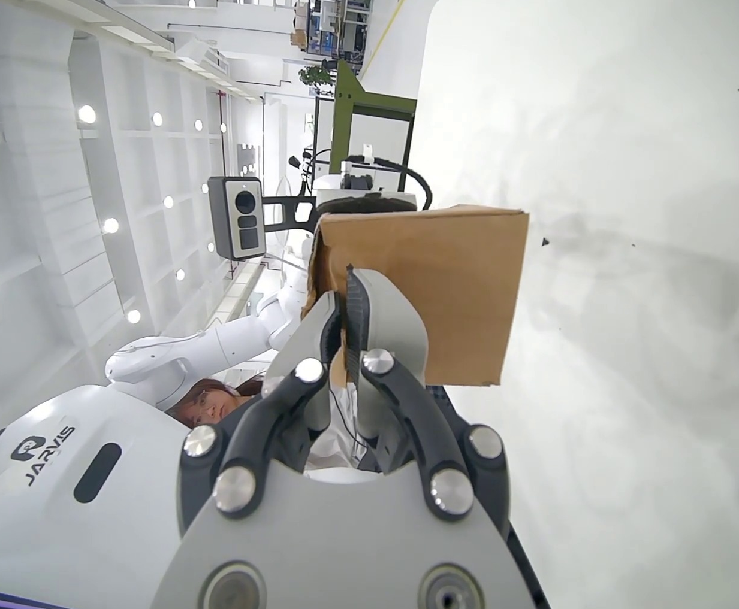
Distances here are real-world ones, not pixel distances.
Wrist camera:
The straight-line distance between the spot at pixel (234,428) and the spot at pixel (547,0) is 39 cm.
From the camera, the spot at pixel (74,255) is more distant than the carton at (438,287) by 327 cm.
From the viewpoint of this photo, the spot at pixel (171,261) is 508 cm away.
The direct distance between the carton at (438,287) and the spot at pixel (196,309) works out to 670 cm.
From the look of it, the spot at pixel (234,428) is 8 cm from the camera.
